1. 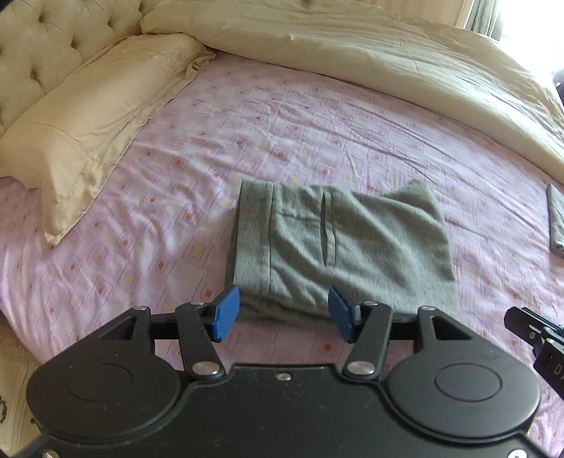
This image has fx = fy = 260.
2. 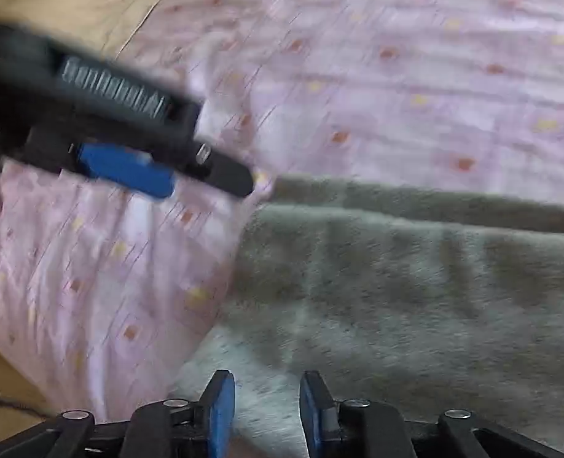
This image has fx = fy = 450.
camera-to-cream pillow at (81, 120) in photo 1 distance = 14.4 inches
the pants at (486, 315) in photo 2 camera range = 7.4 inches
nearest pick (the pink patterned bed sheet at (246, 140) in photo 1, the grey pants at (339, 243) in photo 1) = The grey pants
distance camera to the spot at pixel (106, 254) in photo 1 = 13.2 inches
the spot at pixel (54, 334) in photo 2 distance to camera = 12.4 inches
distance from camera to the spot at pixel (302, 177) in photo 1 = 16.2 inches
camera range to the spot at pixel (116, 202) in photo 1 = 15.0 inches
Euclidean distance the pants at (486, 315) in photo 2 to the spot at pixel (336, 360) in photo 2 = 2.9 inches
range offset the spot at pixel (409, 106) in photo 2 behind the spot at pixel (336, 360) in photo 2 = 2.5 inches
